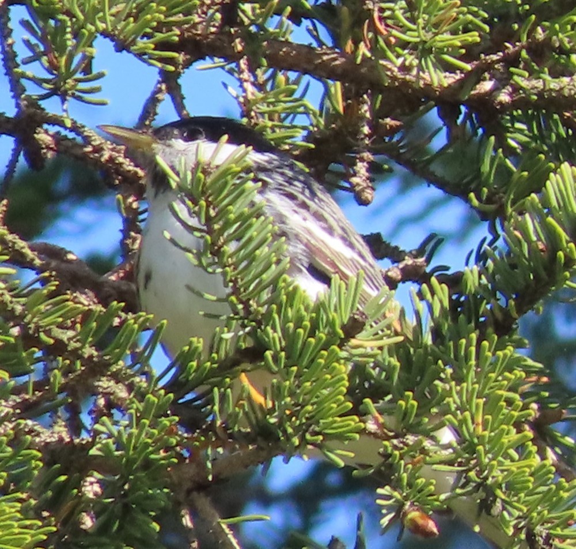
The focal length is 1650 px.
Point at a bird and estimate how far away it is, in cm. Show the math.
Position in the image: (279, 202)
Endpoints: (148, 206), (381, 269)
Apparent span = √((381 - 148)² + (269 - 206)²) = 241 px
Real span ≈ 4.1 cm
Distance = focal length · real span / apparent span = 1650 · 4.1 / 241 = 28.1 cm
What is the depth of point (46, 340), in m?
0.206
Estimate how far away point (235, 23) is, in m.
0.244
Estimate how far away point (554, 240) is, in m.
0.204
